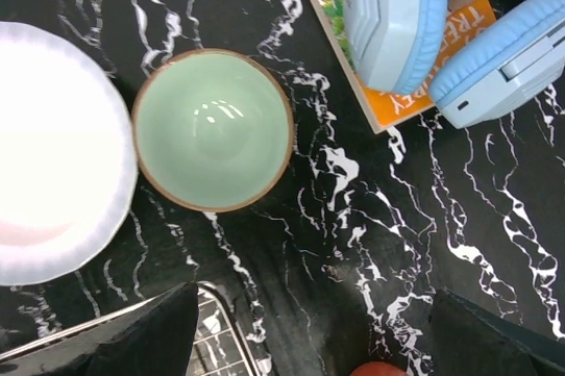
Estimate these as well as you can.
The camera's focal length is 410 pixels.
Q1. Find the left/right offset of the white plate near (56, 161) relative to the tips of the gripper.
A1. left 22.2 centimeters

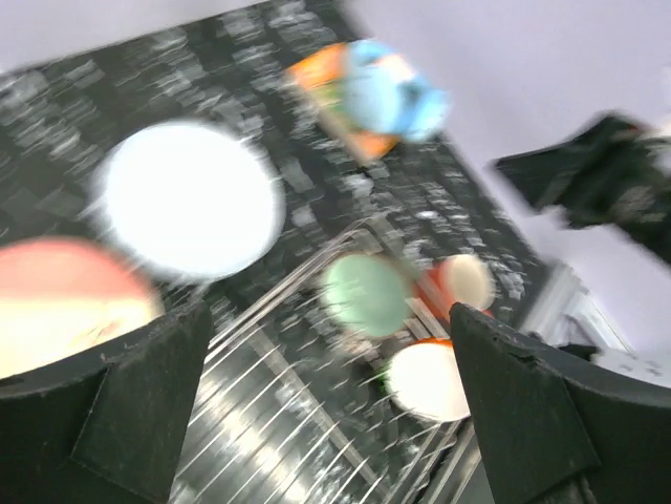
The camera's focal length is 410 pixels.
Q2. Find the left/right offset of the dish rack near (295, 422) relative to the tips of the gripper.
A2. left 5.1 centimeters

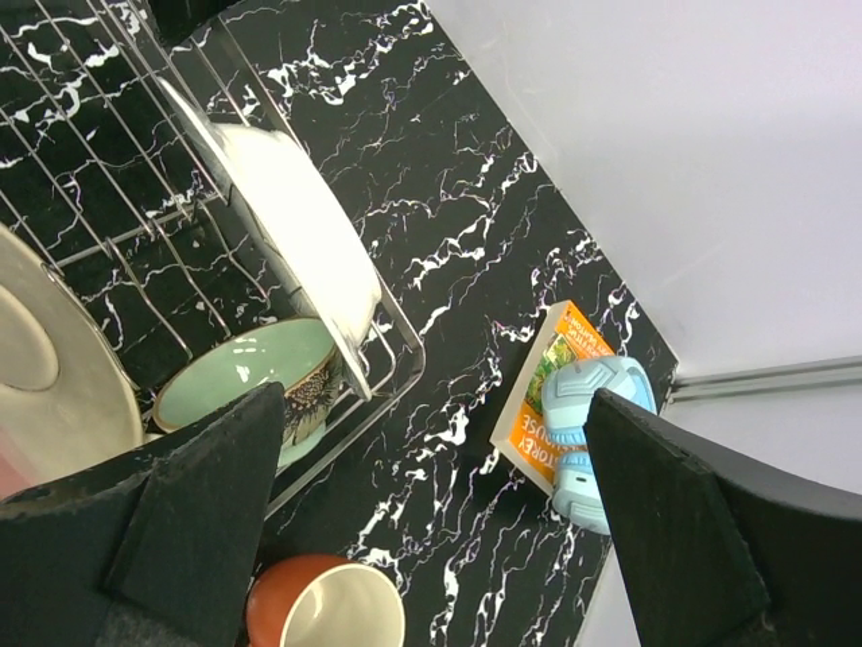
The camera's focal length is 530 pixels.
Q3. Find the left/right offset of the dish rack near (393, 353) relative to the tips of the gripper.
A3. left 3.7 centimeters

